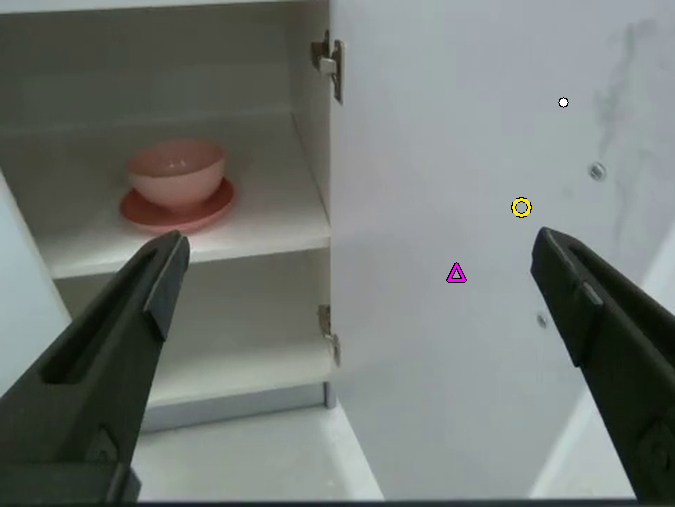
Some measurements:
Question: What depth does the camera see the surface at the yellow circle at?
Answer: about 10.5 in

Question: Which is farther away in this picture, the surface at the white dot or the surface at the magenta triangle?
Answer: the surface at the magenta triangle

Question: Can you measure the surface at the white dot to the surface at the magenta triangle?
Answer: about 6.0 in

